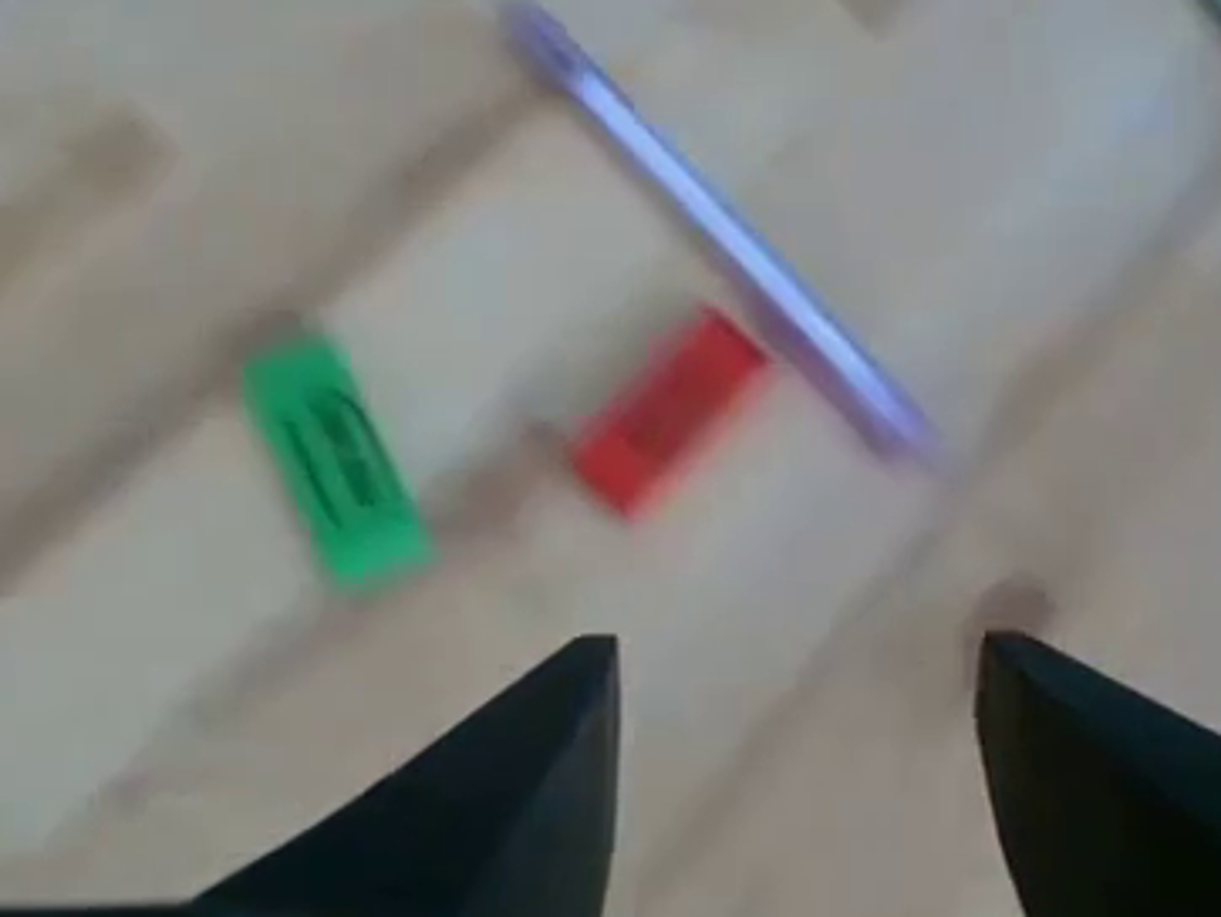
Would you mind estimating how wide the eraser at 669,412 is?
20 mm
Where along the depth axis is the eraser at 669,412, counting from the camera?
238 mm
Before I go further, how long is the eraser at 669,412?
49 mm
